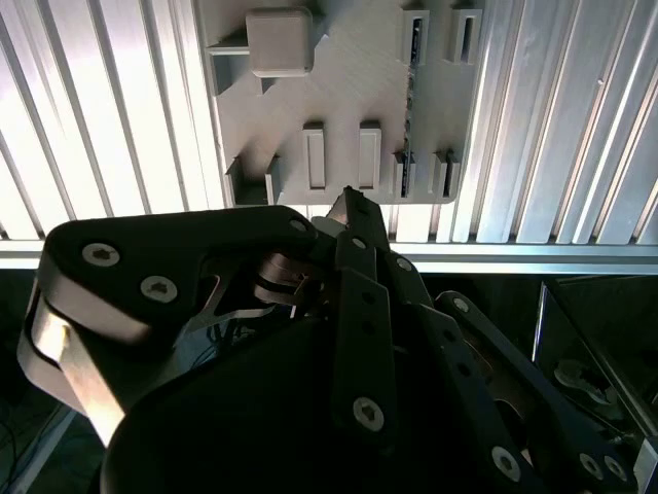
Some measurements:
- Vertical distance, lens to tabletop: 35 cm
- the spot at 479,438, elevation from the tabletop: 30 cm
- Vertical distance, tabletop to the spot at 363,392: 30 cm
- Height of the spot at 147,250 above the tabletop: 28 cm
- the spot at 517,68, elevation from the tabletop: 0 cm
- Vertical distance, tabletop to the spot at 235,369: 30 cm
